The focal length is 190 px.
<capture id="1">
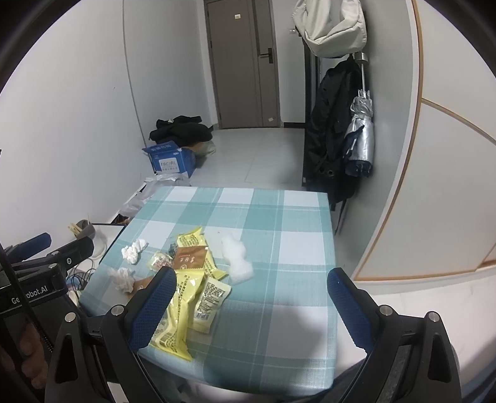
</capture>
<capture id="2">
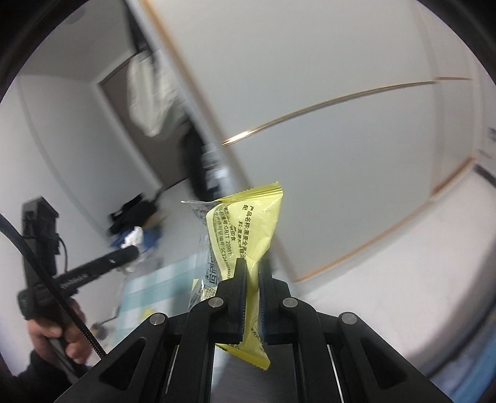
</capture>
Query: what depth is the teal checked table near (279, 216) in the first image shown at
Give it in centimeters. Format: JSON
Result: {"result_cm": 37.4}
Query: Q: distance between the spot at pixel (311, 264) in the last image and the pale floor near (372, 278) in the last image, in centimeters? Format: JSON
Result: {"result_cm": 31.6}
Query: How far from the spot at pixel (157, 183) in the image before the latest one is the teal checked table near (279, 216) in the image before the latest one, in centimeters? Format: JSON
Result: {"result_cm": 106.6}
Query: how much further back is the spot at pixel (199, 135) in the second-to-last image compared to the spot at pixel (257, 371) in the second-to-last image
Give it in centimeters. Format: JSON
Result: {"result_cm": 125.5}
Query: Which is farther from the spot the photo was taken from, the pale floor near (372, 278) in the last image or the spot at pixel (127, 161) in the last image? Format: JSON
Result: {"result": "spot at pixel (127, 161) in the last image"}
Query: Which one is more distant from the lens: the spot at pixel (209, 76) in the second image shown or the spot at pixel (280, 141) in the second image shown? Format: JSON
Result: {"result": "spot at pixel (280, 141) in the second image shown"}
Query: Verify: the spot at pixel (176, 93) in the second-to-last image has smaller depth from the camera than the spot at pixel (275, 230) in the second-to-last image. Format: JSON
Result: {"result": false}
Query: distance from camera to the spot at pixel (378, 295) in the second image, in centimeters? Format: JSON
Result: {"result_cm": 60.7}
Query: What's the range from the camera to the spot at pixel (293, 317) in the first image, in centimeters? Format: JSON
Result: {"result_cm": 21.3}
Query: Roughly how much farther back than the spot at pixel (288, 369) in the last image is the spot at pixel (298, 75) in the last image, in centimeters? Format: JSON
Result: {"result_cm": 5.5}
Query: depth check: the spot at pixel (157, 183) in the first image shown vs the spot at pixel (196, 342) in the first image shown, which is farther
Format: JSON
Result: {"result": "spot at pixel (157, 183) in the first image shown"}
